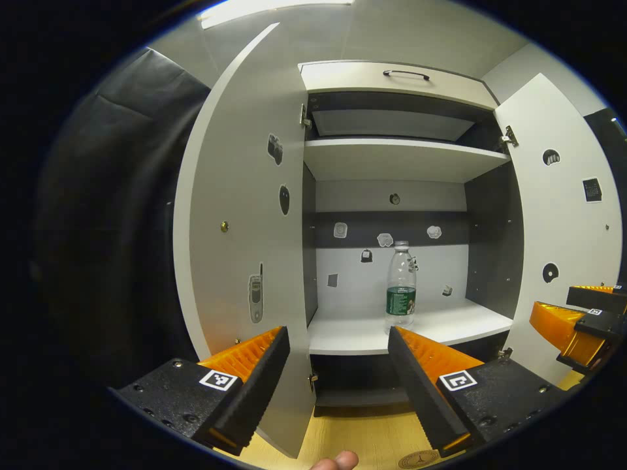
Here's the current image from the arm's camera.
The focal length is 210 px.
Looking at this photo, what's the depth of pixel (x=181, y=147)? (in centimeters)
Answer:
57.9 cm
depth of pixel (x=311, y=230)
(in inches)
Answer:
21.4 in
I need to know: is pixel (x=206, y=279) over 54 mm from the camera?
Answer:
Yes
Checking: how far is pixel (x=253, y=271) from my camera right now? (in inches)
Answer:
6.8 in
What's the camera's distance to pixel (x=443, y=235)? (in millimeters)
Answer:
553 mm
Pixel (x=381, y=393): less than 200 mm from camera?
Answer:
No
